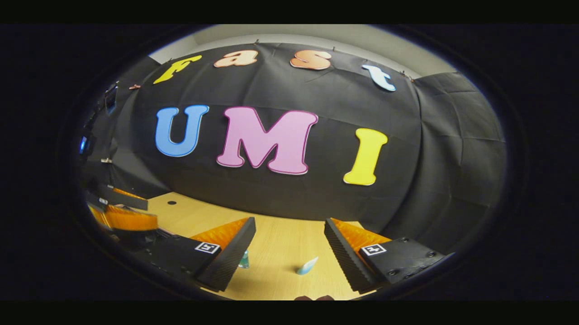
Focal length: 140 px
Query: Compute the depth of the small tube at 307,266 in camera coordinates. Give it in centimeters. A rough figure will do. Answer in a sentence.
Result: The small tube at 307,266 sits about 26 cm away.
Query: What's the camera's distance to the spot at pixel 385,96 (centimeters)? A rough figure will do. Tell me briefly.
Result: Approximately 43 cm.
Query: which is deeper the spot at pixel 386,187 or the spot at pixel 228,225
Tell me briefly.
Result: Looks like the spot at pixel 386,187.
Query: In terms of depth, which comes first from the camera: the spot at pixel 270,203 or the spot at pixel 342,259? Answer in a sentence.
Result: The spot at pixel 342,259 sits closer.
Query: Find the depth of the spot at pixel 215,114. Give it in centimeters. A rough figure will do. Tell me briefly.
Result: 45 cm, roughly.
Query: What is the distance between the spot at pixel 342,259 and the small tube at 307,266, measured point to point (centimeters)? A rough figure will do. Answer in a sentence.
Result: My estimate is 27 cm.
